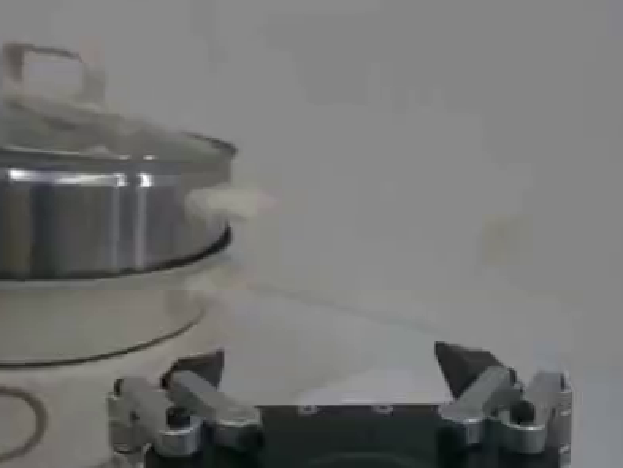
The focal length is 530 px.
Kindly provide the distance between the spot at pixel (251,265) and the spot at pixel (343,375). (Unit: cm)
23 centimeters.
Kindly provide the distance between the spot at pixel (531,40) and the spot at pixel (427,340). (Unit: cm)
36 centimeters.
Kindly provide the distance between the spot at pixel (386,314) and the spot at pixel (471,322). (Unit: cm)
11 centimeters.
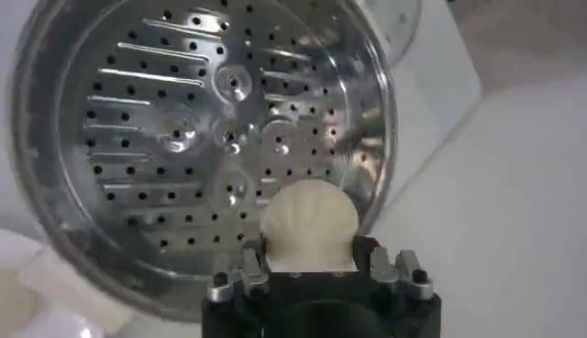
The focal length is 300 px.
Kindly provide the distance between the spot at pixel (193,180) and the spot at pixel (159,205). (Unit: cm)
4 centimeters.
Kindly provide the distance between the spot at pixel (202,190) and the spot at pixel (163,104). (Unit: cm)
9 centimeters.
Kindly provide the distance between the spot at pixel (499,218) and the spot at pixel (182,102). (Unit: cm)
44 centimeters.
